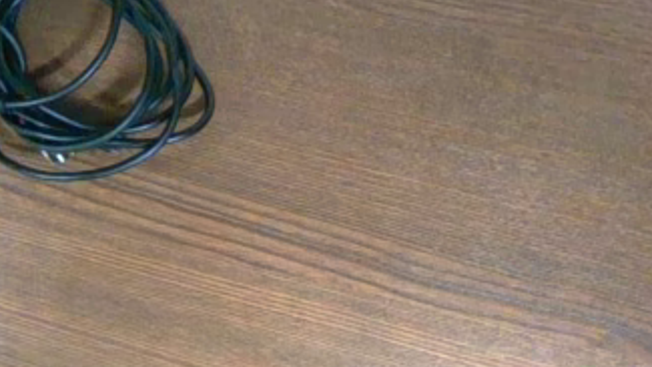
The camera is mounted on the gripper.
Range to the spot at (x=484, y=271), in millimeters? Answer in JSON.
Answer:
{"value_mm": 398}
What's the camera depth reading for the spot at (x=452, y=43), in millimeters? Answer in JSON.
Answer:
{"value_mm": 417}
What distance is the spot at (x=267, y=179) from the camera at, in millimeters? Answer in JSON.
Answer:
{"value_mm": 400}
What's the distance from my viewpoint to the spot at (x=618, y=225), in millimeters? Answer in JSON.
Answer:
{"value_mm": 405}
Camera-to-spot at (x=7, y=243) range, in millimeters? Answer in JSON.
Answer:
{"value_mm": 388}
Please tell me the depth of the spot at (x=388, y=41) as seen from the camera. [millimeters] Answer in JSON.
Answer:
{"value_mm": 416}
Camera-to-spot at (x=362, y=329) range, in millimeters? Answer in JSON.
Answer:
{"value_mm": 391}
